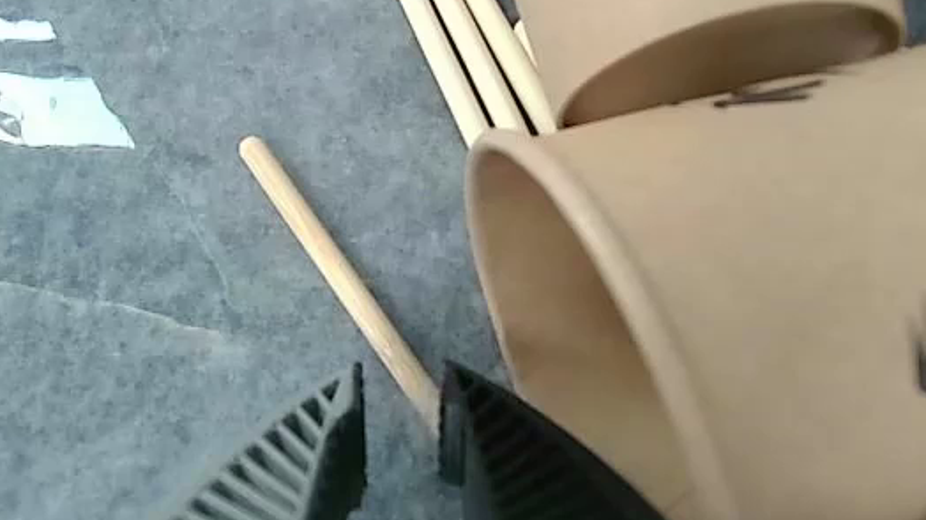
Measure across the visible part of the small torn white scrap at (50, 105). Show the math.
Physical size: about 1.5 cm
Edges: (48, 145), (53, 78)
Size in pixels = sqrt((53 - 48)^2 + (145 - 78)^2) = 67 px
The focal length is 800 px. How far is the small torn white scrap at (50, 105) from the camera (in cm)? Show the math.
Depth = focal length * physical size / size in pixels = 800 * 1.5 / 67 = 17.9 cm
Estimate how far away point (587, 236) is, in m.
0.08
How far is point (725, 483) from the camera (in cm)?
7.2
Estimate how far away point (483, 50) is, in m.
0.16
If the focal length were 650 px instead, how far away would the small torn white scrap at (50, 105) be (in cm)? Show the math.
Depth = focal length * physical size / size in pixels = 650 * 1.5 / 67 = 14.6 cm
